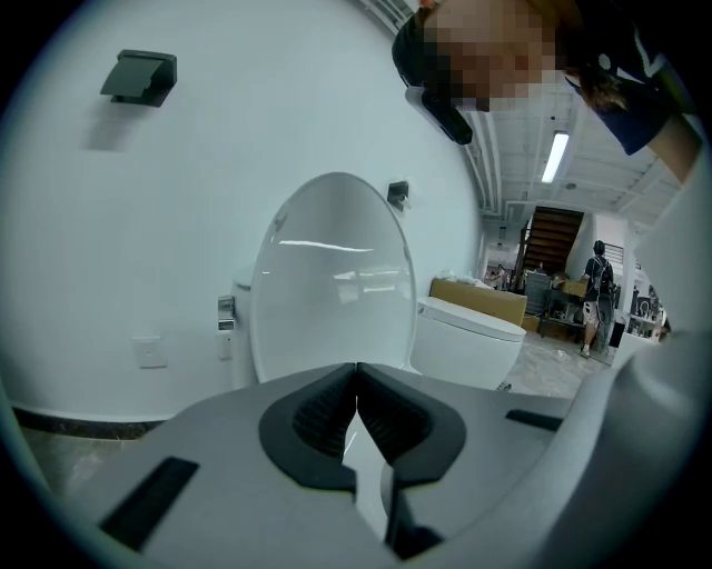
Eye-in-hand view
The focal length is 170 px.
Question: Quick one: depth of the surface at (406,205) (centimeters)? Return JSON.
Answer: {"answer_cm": 85.2}

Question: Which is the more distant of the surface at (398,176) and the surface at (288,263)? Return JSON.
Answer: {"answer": "surface at (398,176)"}

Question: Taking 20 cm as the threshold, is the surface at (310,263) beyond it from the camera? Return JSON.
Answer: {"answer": true}

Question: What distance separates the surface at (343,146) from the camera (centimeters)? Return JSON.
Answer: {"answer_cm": 61.5}

